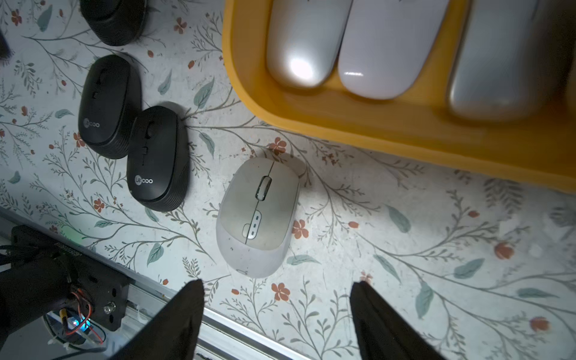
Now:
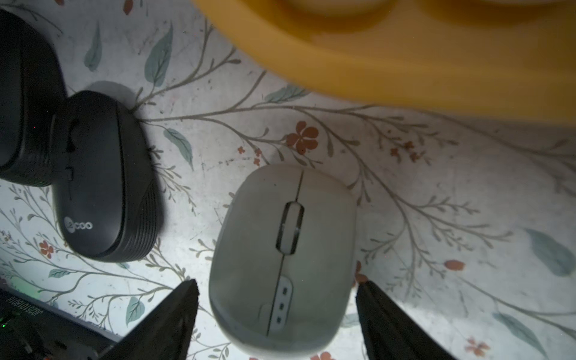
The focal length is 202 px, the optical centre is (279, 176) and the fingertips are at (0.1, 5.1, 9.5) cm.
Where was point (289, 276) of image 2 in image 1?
[260, 210]
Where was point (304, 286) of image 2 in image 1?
[267, 216]
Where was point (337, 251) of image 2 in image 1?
[286, 202]
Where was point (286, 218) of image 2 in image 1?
[261, 183]
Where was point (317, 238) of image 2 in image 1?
[277, 195]
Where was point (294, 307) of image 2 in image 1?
[261, 226]
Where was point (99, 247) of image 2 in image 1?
[153, 195]
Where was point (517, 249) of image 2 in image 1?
[383, 216]
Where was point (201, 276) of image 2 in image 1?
[207, 228]
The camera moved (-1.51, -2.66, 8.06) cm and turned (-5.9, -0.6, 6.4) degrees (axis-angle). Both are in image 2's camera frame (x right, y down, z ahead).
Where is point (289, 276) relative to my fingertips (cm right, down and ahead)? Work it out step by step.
Same point in image 1: (260, 210)
Lens distortion: small
Corrected for the turn = (260, 210) rotated by (5.9, 0.6, -6.4) degrees = (265, 191)
Parallax in y = 191 - 276 = -85 px
Pixels from centre = 191 - 176 = 15 px
Depth = (focal length · move down - pixels from centre · move ahead) / parallax = (202 · (-2.66) - 15 · 8.06) / (-85) = (-537.32 - 120.9) / (-85) = -658.22 / (-85) = 7.7 cm
Right of the camera ≈ 0.4 cm
Down from the camera ≈ 3.6 cm
Offset = (right, down, depth) - fingertips = (0.4, 3.6, 7.7) - (0.1, 5.1, 9.5) = (0.3, -1.5, -1.8) cm
Between the fingers? no
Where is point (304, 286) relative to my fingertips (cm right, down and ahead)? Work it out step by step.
Same point in image 1: (267, 216)
Lens distortion: small
Corrected for the turn = (267, 216) rotated by (5.9, 0.6, -6.4) degrees = (273, 196)
Parallax in y = 196 - 286 = -90 px
Pixels from centre = 196 - 176 = 20 px
Depth = (focal length · move down - pixels from centre · move ahead) / parallax = (202 · (-2.66) - 20 · 8.06) / (-90) = (-537.32 - 161.2) / (-90) = -698.52 / (-90) = 7.8 cm
Right of the camera ≈ 1.0 cm
Down from the camera ≈ 3.9 cm
Offset = (right, down, depth) - fingertips = (1.0, 3.9, 7.8) - (0.1, 5.1, 9.5) = (0.9, -1.2, -1.7) cm
Between the fingers? maybe
